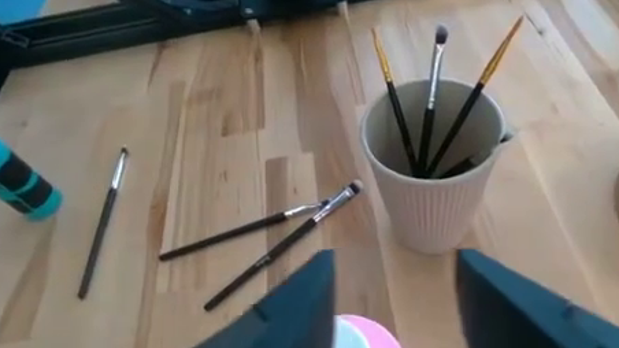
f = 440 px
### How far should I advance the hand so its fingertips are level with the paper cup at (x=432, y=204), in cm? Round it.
Along where the gripper points, the separation between its tips and the paper cup at (x=432, y=204) is 14 cm.

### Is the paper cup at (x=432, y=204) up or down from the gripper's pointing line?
For pointing at the paper cup at (x=432, y=204), the required vertical shift in the gripper's own frame is down.

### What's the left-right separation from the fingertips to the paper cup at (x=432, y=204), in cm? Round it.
The lateral offset of the paper cup at (x=432, y=204) from the gripper fingertips is 3 cm right.

